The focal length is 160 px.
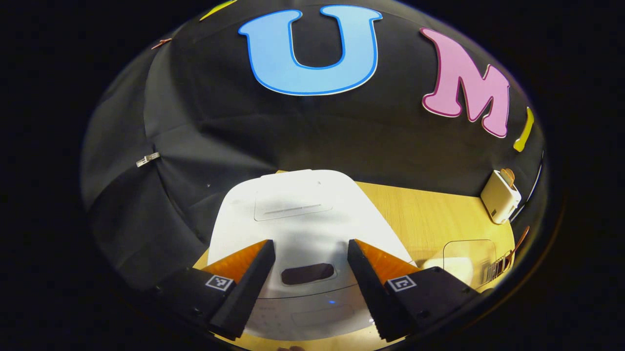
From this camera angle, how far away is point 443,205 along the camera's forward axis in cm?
42.3

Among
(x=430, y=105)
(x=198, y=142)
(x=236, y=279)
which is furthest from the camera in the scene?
(x=198, y=142)

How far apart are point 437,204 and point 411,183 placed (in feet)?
0.471

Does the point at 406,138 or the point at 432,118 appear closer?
the point at 432,118

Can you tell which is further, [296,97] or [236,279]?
[296,97]

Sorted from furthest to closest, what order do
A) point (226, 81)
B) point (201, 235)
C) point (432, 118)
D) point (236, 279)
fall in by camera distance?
point (201, 235) > point (226, 81) > point (432, 118) > point (236, 279)

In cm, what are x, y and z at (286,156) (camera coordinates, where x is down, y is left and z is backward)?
(-9.1, 8.6, -51.8)

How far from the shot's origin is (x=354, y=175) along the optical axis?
1.724 feet

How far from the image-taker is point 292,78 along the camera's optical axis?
27.7cm

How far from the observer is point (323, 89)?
0.285 m

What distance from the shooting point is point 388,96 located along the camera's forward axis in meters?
0.265

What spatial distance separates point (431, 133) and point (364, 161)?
0.733 ft

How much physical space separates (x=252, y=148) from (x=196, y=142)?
9.24 inches

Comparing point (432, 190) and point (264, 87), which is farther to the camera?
point (432, 190)

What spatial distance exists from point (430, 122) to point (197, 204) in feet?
2.883

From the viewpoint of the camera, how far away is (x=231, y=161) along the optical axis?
540mm

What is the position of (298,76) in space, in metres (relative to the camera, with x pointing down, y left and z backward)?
(-0.259, 0.030, -0.271)

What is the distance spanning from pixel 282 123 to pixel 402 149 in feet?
1.107

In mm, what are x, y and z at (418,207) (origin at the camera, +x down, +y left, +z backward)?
(105, -355, -430)

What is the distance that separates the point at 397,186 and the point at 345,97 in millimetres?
400

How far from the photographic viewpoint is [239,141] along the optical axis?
1.576ft

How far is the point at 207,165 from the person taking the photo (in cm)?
51.4

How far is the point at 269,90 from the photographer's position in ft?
1.024
